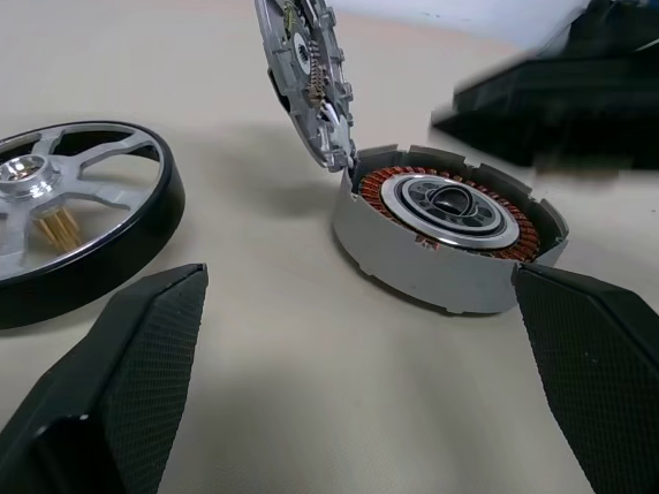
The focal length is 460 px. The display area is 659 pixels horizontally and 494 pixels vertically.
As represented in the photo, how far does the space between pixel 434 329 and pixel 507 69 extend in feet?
0.297

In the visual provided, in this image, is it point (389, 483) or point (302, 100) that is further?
point (302, 100)

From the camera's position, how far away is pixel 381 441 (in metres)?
0.123

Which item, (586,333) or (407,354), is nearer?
(586,333)

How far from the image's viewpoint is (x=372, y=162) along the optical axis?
0.205 m

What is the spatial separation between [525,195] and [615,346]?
14.9cm

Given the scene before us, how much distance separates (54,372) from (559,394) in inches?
3.28

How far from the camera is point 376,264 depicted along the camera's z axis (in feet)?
0.563

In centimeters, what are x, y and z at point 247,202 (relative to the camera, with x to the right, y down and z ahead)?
(-3.7, -2.0, 20.7)

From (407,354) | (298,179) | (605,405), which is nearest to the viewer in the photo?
(605,405)

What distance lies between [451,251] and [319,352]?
5.7 centimetres

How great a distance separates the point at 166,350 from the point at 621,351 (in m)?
0.071

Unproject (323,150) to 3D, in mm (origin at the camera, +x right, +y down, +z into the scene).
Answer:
(-2, -34, 164)

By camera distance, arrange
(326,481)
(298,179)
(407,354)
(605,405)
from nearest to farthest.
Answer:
(605,405), (326,481), (407,354), (298,179)

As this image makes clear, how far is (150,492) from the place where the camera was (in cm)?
6.9

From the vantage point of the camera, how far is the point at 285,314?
0.156 meters

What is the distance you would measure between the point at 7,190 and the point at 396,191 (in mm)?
138

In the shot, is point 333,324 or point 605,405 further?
point 333,324

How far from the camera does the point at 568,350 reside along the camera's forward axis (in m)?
0.081

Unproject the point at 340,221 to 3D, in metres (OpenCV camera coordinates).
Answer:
(0.005, -0.010, 0.183)

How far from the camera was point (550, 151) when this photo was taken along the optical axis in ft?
0.498

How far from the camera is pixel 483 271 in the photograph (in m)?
0.160

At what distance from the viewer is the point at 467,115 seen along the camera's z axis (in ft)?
0.519
